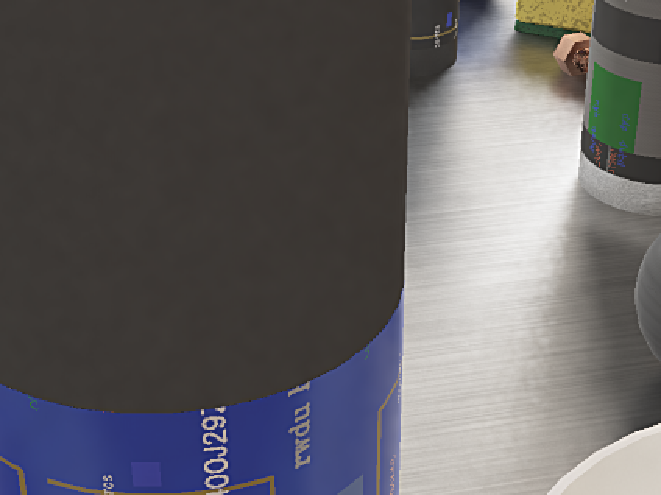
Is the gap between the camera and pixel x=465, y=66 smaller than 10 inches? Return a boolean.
False

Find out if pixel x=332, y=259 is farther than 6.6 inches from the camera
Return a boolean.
True

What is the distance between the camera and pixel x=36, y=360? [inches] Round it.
9 inches

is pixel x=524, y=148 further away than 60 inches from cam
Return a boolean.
False

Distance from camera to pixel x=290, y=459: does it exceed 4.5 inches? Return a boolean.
True

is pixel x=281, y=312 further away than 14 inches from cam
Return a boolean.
False

